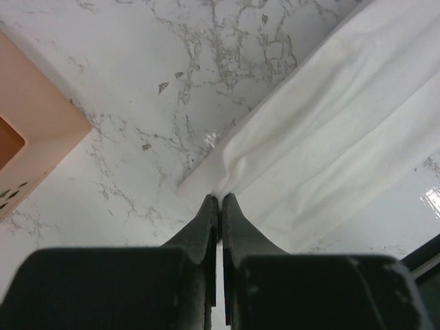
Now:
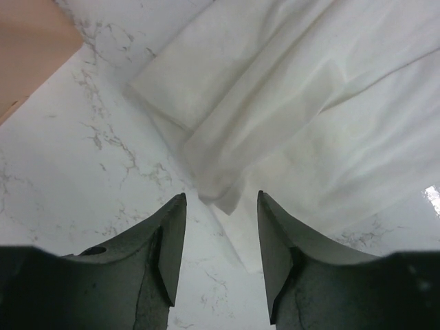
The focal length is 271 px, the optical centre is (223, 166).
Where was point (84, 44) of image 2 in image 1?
[93, 128]
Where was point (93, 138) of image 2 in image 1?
[102, 192]
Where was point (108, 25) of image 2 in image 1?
[109, 115]
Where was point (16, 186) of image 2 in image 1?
[47, 231]
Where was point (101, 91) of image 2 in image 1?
[106, 159]
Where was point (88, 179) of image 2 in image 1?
[100, 222]
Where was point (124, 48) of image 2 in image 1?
[120, 129]
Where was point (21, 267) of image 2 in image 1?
on the gripper
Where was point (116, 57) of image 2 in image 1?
[115, 135]
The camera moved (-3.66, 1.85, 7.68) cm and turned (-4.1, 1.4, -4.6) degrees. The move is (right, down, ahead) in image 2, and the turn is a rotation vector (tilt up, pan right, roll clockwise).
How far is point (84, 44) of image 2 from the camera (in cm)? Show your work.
Match in image 1: (93, 128)
Lens distortion: small
With the camera's turn undone = (93, 128) rotated by (4.1, -1.4, 4.6) degrees = (87, 97)
Shift in y = 97 - 44 = 53 px
Pixels from centre = 97 - 166 = -69 px
Depth = (focal length * move down - pixels from centre * move ahead) / shift = (271 * 1.85 - (-69) * 7.68) / 53 = (501.35 - (-529.92)) / 53 = 1031.27 / 53 = 19.5 cm
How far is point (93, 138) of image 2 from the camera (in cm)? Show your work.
Match in image 1: (102, 192)
Lens distortion: small
With the camera's turn undone = (102, 192) rotated by (4.1, -1.4, 4.6) degrees = (93, 163)
Shift in y = 163 - 138 = 25 px
Pixels from centre = 163 - 166 = -3 px
Depth = (focal length * move down - pixels from centre * move ahead) / shift = (271 * 1.85 - (-3) * 7.68) / 25 = (501.35 - (-23.04)) / 25 = 524.39 / 25 = 21.0 cm
